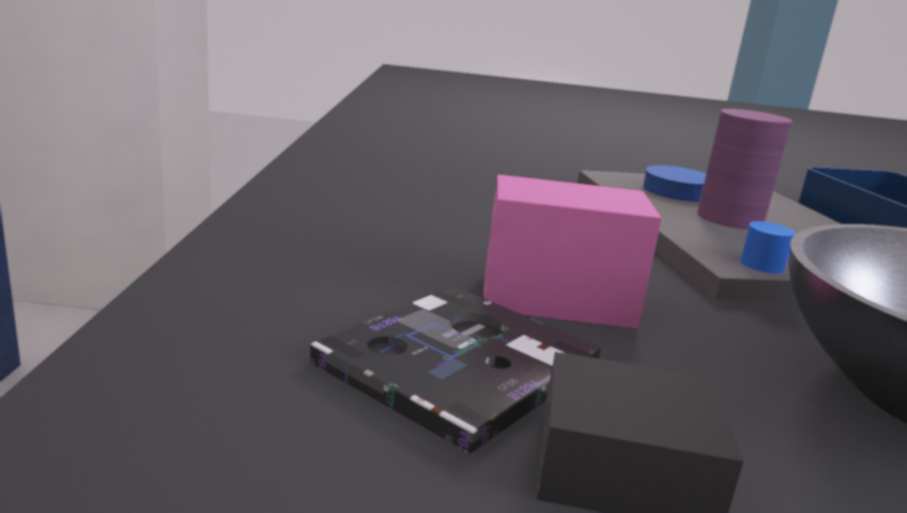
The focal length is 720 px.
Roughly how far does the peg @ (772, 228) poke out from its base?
2.1 cm

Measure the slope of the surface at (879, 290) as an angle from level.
53 deg

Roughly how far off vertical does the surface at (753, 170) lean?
0 deg

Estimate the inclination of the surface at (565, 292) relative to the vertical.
0 deg

